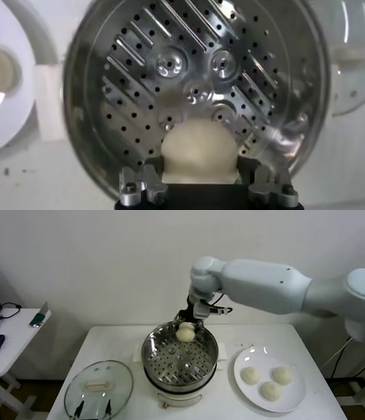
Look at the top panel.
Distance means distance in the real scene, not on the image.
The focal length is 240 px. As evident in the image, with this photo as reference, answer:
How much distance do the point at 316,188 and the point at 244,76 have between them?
435 mm

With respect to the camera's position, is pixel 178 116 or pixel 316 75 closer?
pixel 316 75

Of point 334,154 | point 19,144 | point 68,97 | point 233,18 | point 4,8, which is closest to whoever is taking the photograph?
point 68,97

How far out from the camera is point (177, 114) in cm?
31.9

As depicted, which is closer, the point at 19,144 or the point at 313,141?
the point at 313,141

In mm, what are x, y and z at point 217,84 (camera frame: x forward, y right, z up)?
(319, 47, 27)

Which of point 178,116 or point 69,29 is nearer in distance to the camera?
point 178,116

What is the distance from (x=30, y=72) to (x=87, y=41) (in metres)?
0.201

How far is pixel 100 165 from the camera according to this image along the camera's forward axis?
26.1 cm

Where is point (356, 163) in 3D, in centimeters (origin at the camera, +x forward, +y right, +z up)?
(57.8, 44.0, -15.0)

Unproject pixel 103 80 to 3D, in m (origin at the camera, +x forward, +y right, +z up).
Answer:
(0.288, -0.095, 0.030)

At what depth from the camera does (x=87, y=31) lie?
239 mm

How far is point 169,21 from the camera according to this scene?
0.290 meters

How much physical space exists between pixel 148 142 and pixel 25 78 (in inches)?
9.65

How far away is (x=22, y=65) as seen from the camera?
0.389 m

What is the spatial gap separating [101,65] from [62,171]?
27.9cm

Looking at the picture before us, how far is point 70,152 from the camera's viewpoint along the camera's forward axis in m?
0.451

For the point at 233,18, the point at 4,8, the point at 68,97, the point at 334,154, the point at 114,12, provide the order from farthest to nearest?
the point at 334,154, the point at 4,8, the point at 233,18, the point at 114,12, the point at 68,97

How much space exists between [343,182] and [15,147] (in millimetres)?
737

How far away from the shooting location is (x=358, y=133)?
0.555 m

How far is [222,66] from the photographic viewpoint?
31.3 cm

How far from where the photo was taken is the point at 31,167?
1.458 feet

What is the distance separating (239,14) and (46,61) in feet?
1.069
